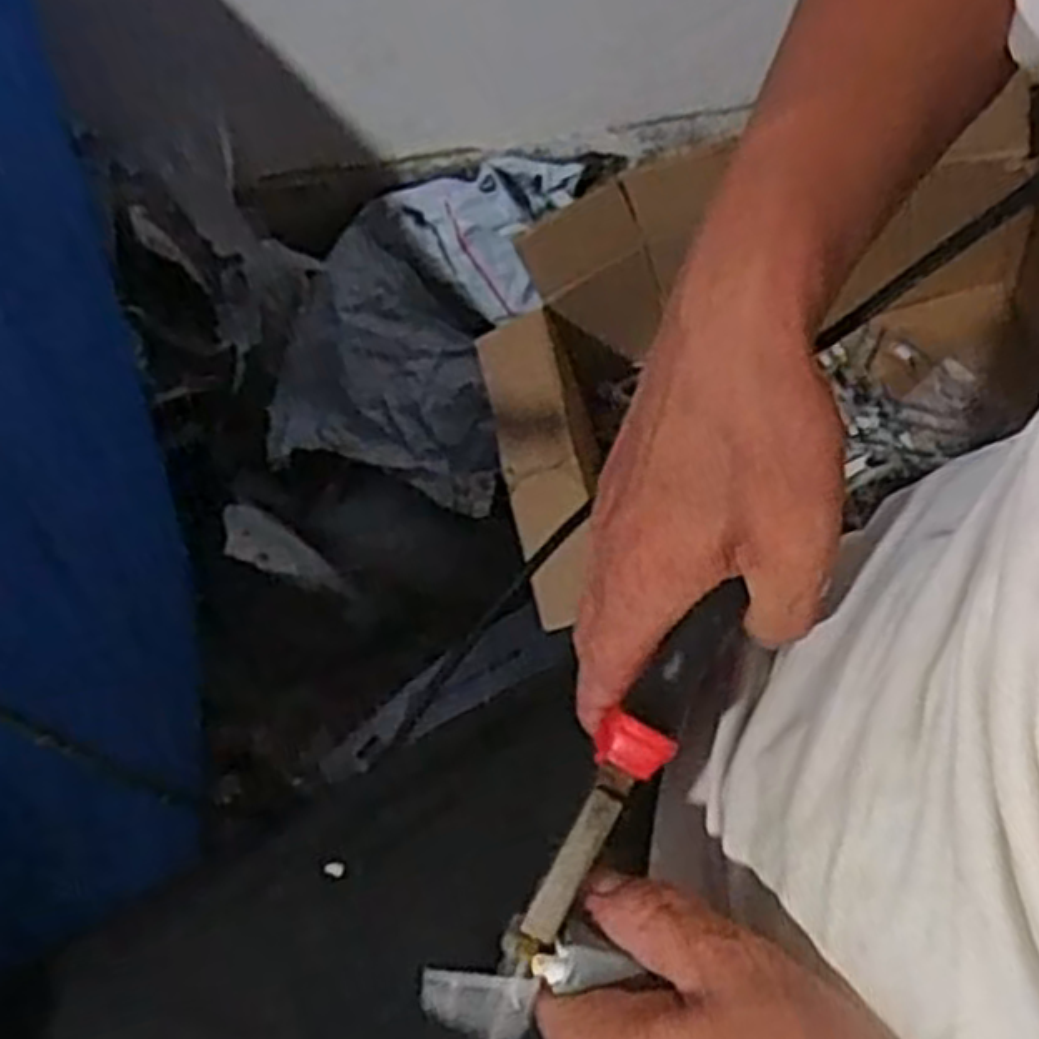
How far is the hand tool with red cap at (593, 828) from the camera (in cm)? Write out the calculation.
Opposite edges: (648, 722), (503, 967)
Real size ≈ 7.8 cm
Apparent size = √((648 - 503)² + (967 - 722)²) = 285 px
Focal length ≈ 1160 px
Distance = focal length · real size / apparent size = 1160 · 7.8 / 285 = 31.7 cm
